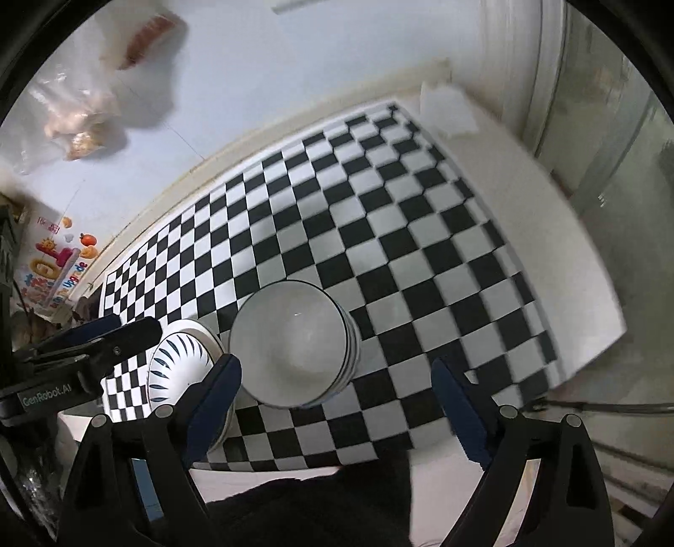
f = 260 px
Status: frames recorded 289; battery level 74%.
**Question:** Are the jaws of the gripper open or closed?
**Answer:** The jaws of the gripper are open.

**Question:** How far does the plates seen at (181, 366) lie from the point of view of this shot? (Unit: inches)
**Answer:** Roughly 13.0 inches from the viewpoint.

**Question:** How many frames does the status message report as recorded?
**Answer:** The status message reports 289 frames recorded.

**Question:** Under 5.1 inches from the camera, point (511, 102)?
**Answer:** No

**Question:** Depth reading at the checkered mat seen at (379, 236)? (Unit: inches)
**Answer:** Estimated at 13.1 inches.

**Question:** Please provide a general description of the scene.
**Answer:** The photo shows a tabletop with a black and white chequered covering, viewed from above between two dark gripper jaws. Pale, round dishes rest on the covering, one of them bearing a dark striped pattern. Plastic bags and a colourful printed item are visible near the pale wall at the upper left.

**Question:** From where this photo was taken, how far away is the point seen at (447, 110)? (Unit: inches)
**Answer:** Around 13.3 inches.

